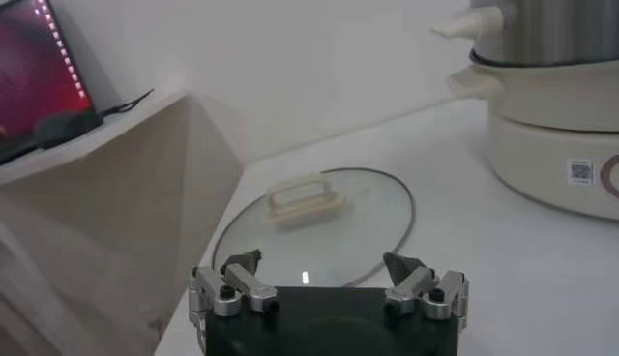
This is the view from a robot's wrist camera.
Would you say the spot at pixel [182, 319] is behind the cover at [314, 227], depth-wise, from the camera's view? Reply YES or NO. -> NO
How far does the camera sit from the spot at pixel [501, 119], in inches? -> 12.8 in
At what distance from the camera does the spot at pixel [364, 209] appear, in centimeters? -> 42.2 cm
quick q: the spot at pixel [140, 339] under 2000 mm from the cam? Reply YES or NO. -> YES
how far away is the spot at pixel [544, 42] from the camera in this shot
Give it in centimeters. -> 24.4 cm
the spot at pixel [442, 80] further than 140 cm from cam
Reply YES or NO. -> NO
